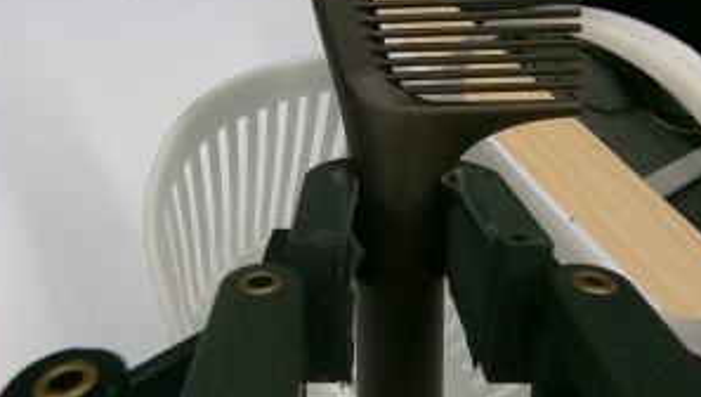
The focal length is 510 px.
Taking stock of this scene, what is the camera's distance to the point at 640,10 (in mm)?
1345

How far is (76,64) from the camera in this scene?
248 millimetres

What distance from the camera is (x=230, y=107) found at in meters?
0.135

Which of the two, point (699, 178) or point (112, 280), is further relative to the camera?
point (699, 178)

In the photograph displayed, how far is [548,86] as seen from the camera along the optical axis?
0.306ft

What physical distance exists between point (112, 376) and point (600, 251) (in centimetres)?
26.0

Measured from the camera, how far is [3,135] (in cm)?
21.6

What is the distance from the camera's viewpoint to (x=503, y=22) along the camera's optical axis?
0.094 m

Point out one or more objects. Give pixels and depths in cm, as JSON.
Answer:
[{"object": "dark brown comb", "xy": [444, 17], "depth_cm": 9.4}, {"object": "white slatted basket", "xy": [234, 185], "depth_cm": 15.3}]

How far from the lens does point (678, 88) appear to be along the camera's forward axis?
94 mm

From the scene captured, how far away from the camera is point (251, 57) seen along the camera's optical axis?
28.0cm

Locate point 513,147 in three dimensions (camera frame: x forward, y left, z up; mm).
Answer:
(289, -92, 29)

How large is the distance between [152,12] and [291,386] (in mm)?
280

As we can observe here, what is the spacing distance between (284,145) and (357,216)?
67 mm

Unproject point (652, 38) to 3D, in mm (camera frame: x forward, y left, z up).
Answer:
(97, -58, 31)

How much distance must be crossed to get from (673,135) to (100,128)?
1.627 meters

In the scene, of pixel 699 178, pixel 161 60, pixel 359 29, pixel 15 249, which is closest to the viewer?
pixel 359 29

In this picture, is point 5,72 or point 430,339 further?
point 5,72
